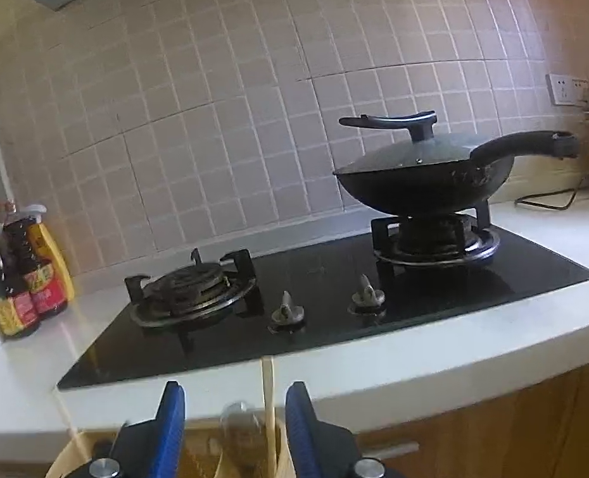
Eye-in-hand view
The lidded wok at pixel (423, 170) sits 48.8 cm from the camera.
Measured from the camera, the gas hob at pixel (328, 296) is 52.9 cm away.
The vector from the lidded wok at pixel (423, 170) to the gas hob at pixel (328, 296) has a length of 21.5 cm.
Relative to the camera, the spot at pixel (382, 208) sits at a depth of 59.6 cm.
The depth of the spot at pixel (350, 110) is 85.6 cm.
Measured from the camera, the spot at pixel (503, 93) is 85.5 cm away.
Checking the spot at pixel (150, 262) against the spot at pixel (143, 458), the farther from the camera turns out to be the spot at pixel (150, 262).
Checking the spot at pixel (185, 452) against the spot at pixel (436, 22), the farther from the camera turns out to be the spot at pixel (436, 22).
